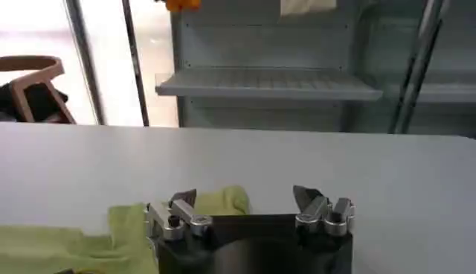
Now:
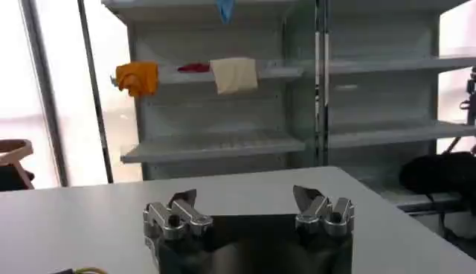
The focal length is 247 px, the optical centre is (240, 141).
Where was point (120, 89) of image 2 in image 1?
[156, 1]
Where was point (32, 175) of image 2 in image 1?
[65, 96]
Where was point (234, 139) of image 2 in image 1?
[288, 77]
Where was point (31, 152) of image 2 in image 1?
[62, 71]
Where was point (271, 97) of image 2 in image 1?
[339, 27]
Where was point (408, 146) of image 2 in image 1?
out of view
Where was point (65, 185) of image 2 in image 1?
[99, 113]
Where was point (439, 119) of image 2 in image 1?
out of view
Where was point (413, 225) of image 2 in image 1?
out of view
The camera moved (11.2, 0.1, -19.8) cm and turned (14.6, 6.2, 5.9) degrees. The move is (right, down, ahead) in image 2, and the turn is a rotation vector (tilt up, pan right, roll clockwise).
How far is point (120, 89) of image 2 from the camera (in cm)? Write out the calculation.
Match in image 1: (156, 1)
Lens distortion: small
Corrected for the turn = (156, 1) rotated by (-14.6, -6.2, -5.9) degrees = (125, 81)
Parallax in y = 81 - 89 = -8 px, too small to triangulate
Estimated depth ~ 112.7 cm
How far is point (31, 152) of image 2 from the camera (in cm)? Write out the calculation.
Match in image 1: (62, 71)
Lens distortion: small
Corrected for the turn = (62, 71) rotated by (-14.6, -6.2, -5.9) degrees = (21, 153)
Parallax in x = 21 - 31 = -10 px
Pixels from centre = 21 - 240 = -219 px
Depth = (focal length * move right - pixels from centre * move ahead) / parallax = (247 * 11.2 - (-219) * (-19.8)) / (-10) = (2766.4 - 4336.2) / (-10) = -1569.8 / (-10) = 157.0 cm
